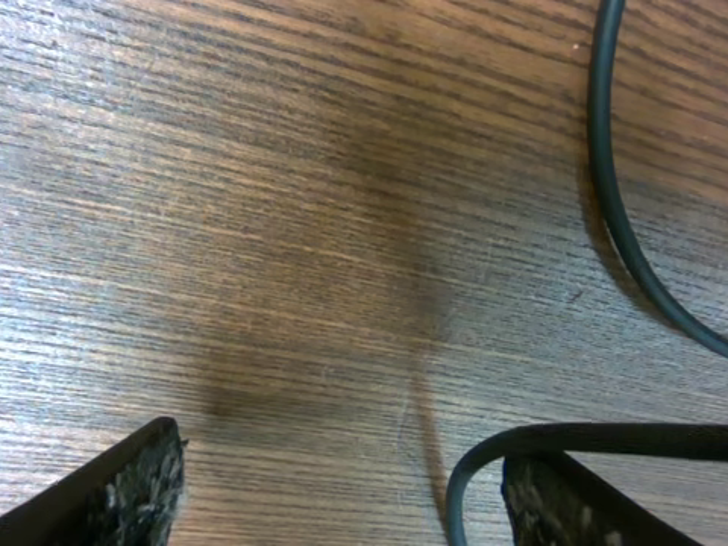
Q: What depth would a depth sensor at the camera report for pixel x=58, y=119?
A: 0.082 m
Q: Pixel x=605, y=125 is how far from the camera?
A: 0.099 m
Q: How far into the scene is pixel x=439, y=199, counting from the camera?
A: 0.099 m
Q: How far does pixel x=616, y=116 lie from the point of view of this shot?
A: 0.100 m
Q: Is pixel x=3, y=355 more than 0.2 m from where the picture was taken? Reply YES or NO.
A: NO
